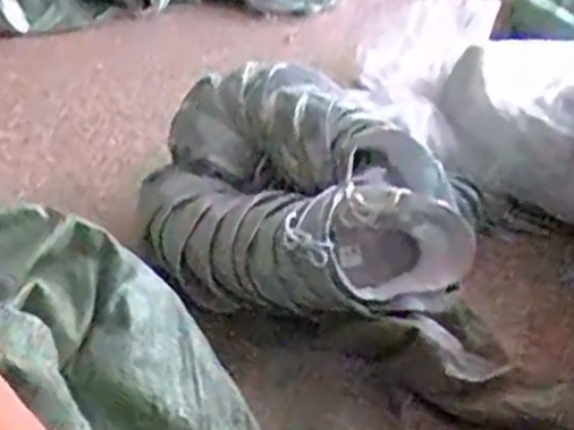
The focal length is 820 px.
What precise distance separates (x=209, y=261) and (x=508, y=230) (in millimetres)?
558

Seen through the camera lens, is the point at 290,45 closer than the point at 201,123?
No

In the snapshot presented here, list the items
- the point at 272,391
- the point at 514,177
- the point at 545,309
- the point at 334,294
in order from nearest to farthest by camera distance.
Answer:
the point at 334,294
the point at 272,391
the point at 545,309
the point at 514,177

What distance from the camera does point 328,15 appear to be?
6.013 ft

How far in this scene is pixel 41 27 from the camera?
1.88 metres

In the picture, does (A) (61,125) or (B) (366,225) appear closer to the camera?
(B) (366,225)

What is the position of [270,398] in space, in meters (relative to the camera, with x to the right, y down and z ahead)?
(-0.023, 0.260, 1.160)

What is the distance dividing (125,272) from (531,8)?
1.52m

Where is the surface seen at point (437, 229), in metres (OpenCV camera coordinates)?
(0.194, 0.019, 1.049)

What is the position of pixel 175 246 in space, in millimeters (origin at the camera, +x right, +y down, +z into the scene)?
(-159, 45, 1168)

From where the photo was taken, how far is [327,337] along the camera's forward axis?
3.533ft

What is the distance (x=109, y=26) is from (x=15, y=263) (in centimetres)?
127.1

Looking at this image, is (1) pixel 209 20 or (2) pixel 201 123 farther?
(1) pixel 209 20

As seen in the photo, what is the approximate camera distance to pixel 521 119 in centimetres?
138.4

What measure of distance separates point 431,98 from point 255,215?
2.247 ft

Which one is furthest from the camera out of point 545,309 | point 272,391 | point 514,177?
point 514,177

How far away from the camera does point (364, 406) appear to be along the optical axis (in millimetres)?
1110

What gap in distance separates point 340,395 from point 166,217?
350 millimetres

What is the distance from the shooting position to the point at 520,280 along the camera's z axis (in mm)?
1410

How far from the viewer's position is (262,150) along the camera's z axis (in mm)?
1154

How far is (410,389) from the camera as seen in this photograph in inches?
41.36

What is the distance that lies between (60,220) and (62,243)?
0.077 ft

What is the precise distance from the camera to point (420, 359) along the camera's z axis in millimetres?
1015
